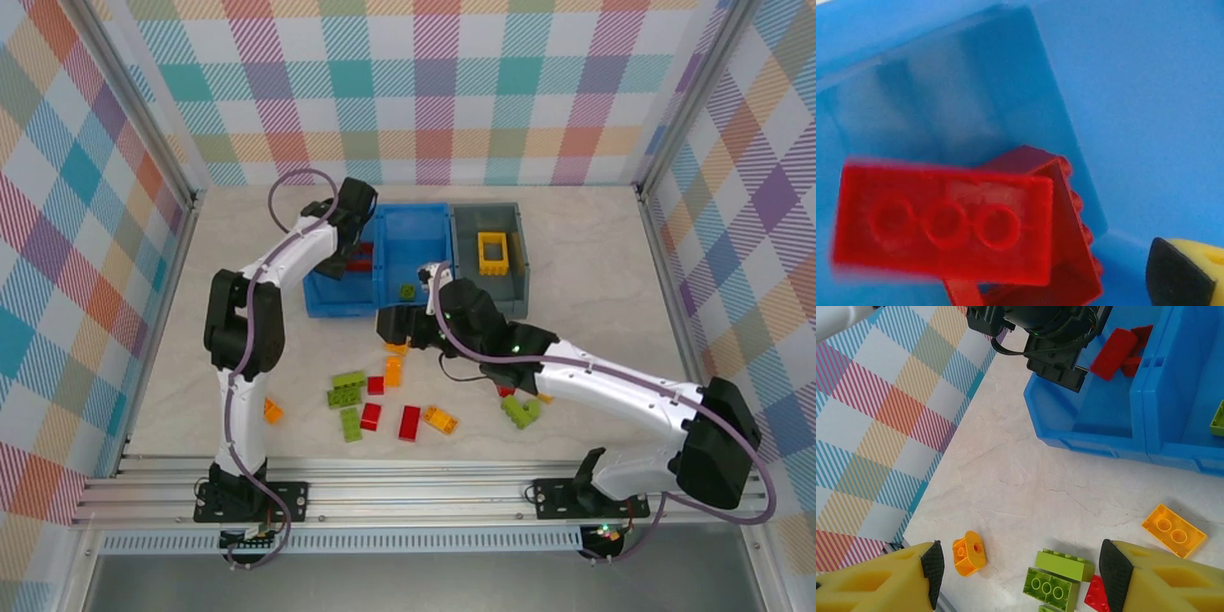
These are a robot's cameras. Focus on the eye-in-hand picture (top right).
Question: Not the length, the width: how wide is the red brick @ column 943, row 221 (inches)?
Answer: 1.3 inches.

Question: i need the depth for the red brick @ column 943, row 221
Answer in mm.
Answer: 120 millimetres.

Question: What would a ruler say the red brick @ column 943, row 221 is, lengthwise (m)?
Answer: 0.064 metres.

